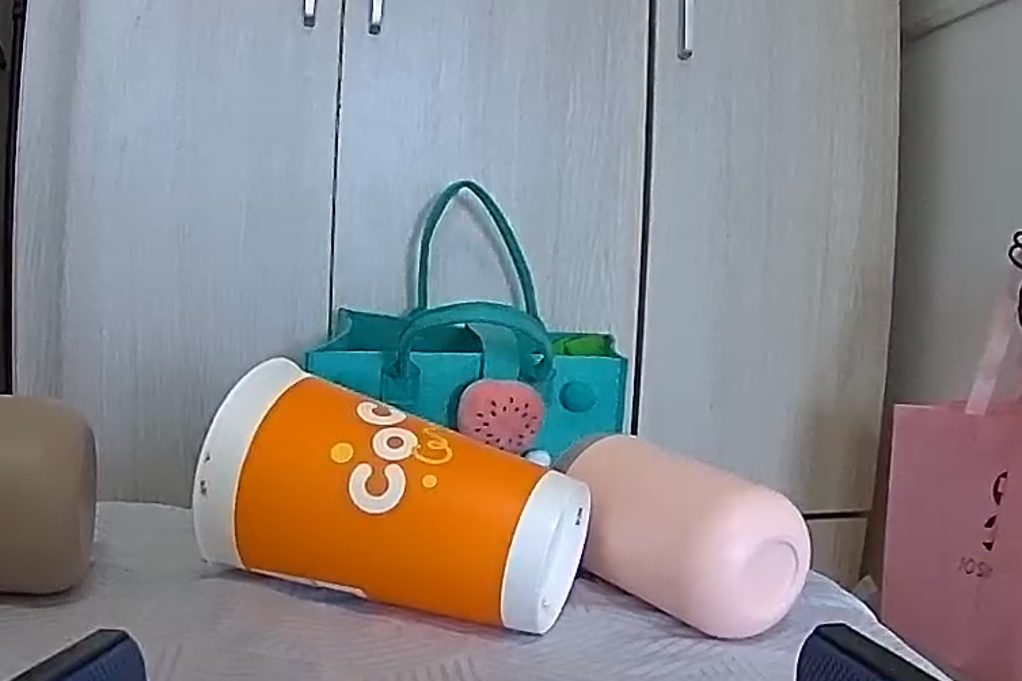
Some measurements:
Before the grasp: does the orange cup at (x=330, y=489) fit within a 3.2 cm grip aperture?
No
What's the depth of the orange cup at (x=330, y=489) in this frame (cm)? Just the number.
36.6
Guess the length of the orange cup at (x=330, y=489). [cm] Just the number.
14.8
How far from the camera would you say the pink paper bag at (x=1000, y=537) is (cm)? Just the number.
87.1
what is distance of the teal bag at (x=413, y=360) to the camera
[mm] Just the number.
906
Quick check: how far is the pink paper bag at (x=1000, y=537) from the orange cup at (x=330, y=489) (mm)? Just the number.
766
